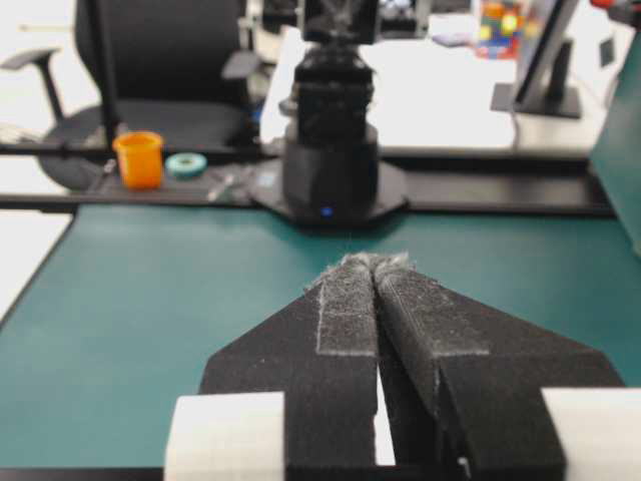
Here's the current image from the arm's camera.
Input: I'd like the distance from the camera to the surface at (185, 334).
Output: 61.8 cm
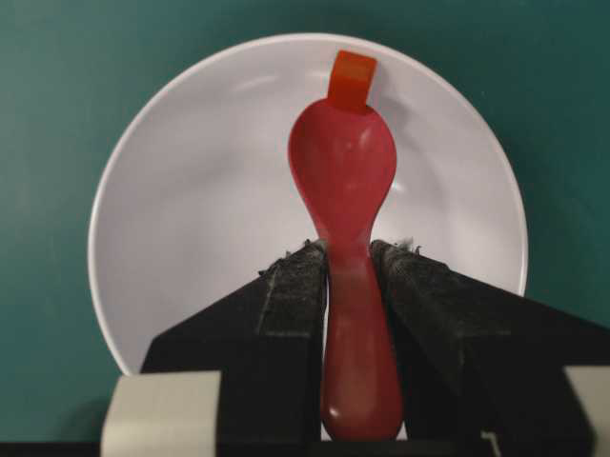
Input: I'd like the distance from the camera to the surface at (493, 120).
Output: 29.7 cm
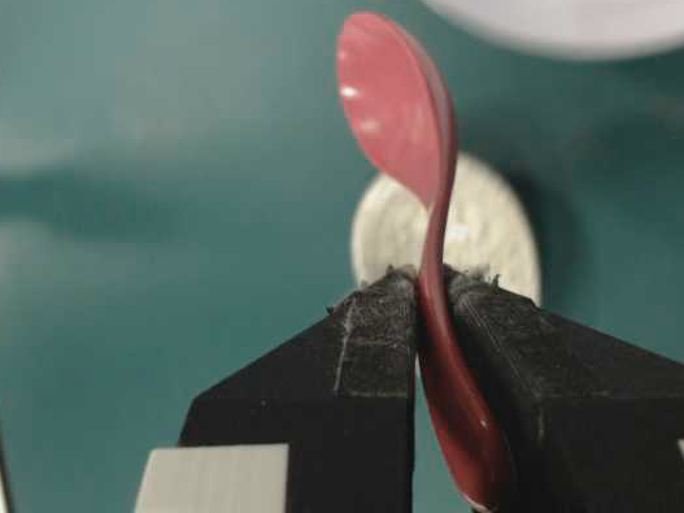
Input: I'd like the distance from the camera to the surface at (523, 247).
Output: 28.3 cm
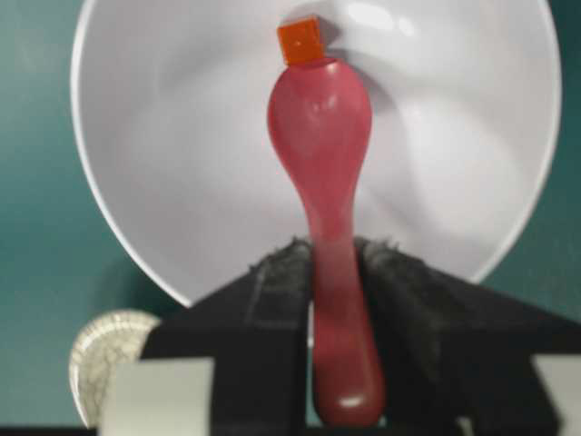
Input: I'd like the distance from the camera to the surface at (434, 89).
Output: 23.1 cm
